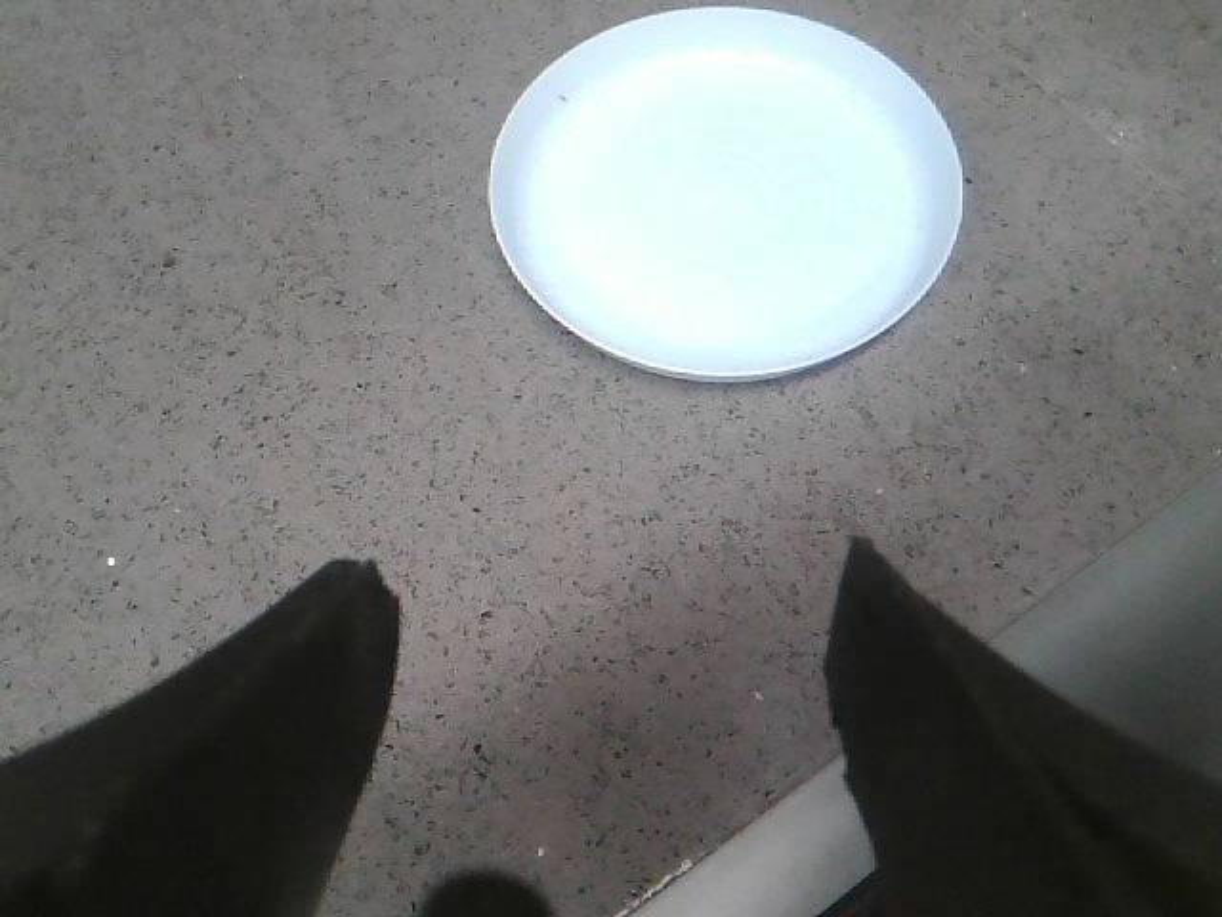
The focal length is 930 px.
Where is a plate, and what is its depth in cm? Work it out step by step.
Position in the image: (728, 190)
Edges: (489, 194), (961, 194)
Size in the image = 961 - 489 = 472 px
Actual size ≈ 18.3 cm
Depth = focal length * actual size / size in the image = 930 * 18.3 / 472 = 36.1 cm
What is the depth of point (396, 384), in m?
0.351
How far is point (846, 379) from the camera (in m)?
0.345
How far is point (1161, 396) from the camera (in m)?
0.337
